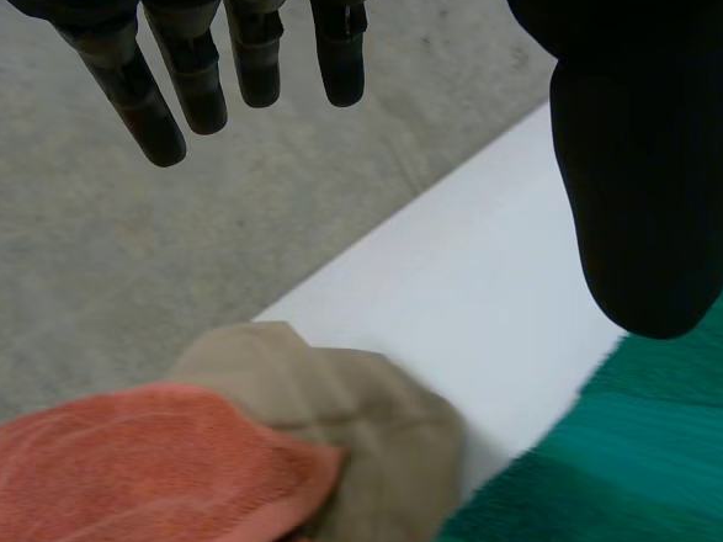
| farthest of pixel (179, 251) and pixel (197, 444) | pixel (179, 251) |
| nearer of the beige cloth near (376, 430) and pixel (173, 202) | the beige cloth near (376, 430) |
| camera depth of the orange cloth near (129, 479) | 23.9 cm |
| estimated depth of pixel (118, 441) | 26.7 cm |
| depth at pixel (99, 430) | 27.6 cm |
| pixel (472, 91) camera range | 61.3 cm |
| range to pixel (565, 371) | 26.2 cm |
